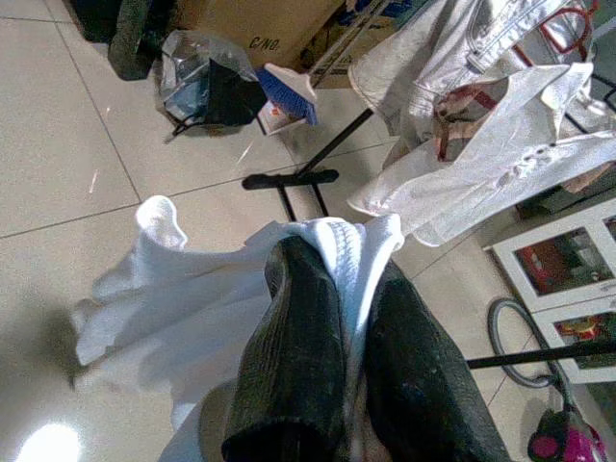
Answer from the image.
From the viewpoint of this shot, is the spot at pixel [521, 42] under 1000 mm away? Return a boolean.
true
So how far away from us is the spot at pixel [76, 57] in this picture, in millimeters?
1022 mm
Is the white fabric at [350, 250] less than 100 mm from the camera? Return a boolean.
true
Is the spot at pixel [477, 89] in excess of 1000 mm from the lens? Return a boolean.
false
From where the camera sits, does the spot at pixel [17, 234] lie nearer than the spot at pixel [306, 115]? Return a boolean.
true
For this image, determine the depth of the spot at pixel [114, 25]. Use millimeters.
1060 mm
